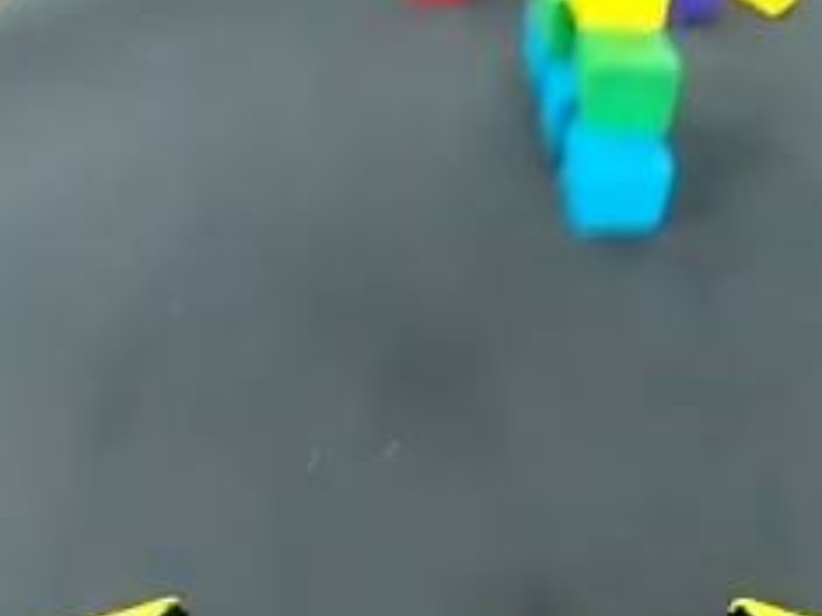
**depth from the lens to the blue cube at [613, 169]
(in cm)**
Around 23.9 cm.

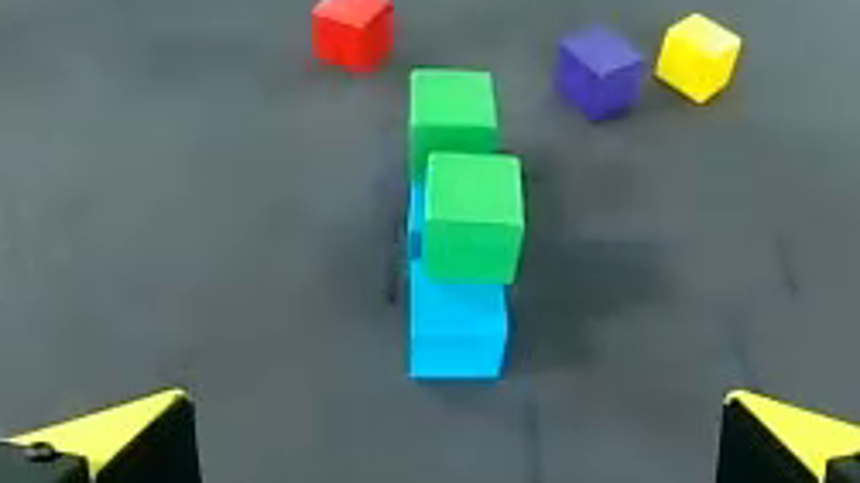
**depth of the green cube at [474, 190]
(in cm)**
Around 22.2 cm.

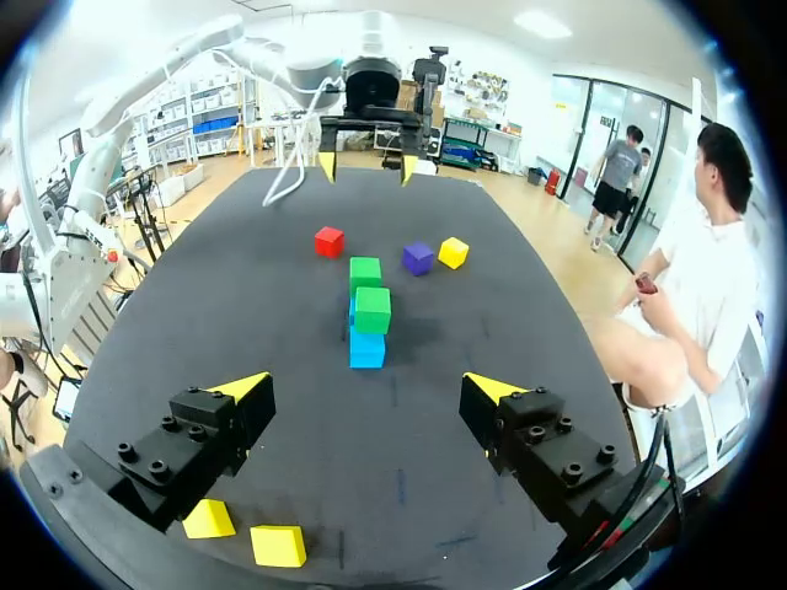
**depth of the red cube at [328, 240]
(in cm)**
Around 34.1 cm.

